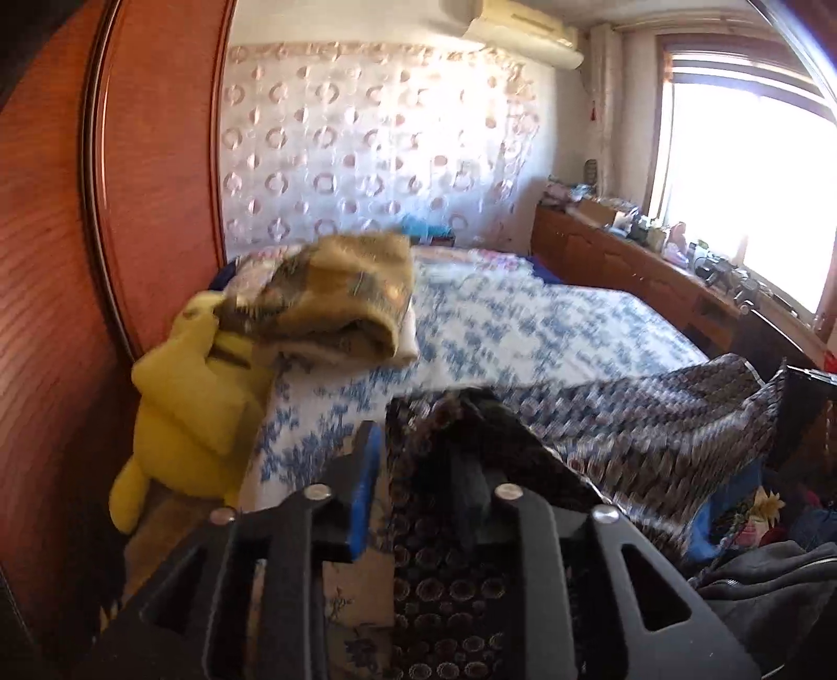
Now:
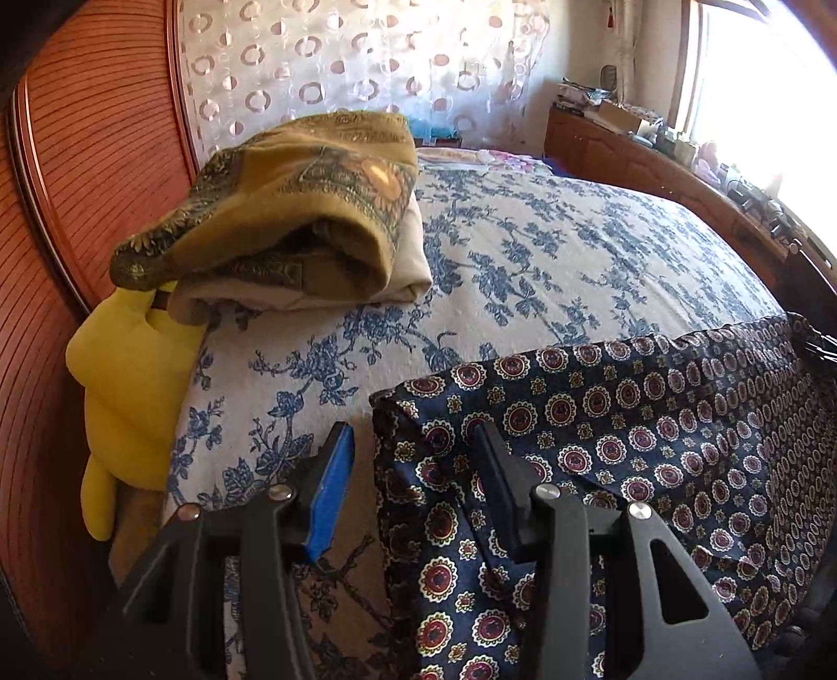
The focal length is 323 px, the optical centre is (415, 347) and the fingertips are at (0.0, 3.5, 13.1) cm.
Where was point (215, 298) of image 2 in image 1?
[290, 352]
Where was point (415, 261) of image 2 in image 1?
[409, 344]
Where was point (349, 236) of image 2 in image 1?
[378, 329]
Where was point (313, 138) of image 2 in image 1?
[348, 256]
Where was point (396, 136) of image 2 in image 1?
[401, 257]
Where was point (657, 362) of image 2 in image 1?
[549, 395]
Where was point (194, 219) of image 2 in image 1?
[287, 303]
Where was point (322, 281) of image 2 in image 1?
[359, 349]
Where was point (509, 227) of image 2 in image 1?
[471, 323]
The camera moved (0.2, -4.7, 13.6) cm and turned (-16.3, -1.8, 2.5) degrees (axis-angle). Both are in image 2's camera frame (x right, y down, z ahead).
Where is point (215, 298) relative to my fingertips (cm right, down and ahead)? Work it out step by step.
Same point in image 1: (290, 352)
Lens distortion: too large to triangulate
Depth ≈ 15.6 cm
Right of the camera ≈ -11.4 cm
Down from the camera ≈ -2.7 cm
Offset = (right, down, depth) - fingertips = (-11.4, -2.7, 15.6) - (0.0, 3.5, 13.1) = (-11.4, -6.2, 2.5) cm
Between the fingers? no
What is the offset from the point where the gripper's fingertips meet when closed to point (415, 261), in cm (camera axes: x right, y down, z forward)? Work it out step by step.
Same point in image 1: (409, 344)
Lens distortion: too large to triangulate
Depth ≈ 17.7 cm
Right of the camera = (x - centre x) * depth / focal length = (415 - 415) * 17.7 / 323 = 0.0 cm
Down from the camera = (y - centre y) * depth / focal length = (261 - 347) * 17.7 / 323 = -4.7 cm
Offset = (right, down, depth) - fingertips = (0.0, -4.7, 17.7) - (0.0, 3.5, 13.1) = (0.0, -8.2, 4.6) cm
Between the fingers? no
